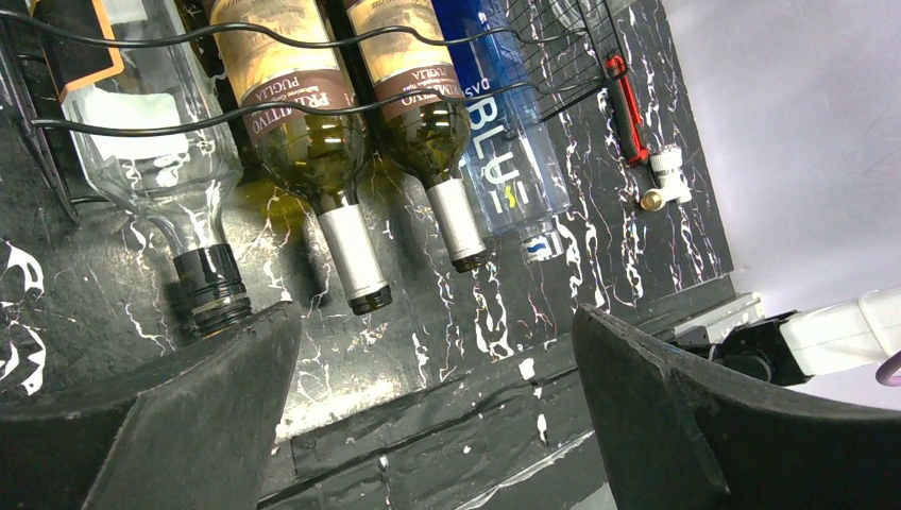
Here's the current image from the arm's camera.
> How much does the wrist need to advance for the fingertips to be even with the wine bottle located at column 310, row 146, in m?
approximately 0.146 meters
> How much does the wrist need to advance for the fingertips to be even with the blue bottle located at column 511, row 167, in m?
approximately 0.215 meters
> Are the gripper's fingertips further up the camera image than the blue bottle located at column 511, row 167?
no
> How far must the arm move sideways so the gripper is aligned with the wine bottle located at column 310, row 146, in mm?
76 millimeters left
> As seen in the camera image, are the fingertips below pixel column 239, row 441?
no
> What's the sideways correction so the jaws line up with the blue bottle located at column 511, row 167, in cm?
5.9 centimeters right
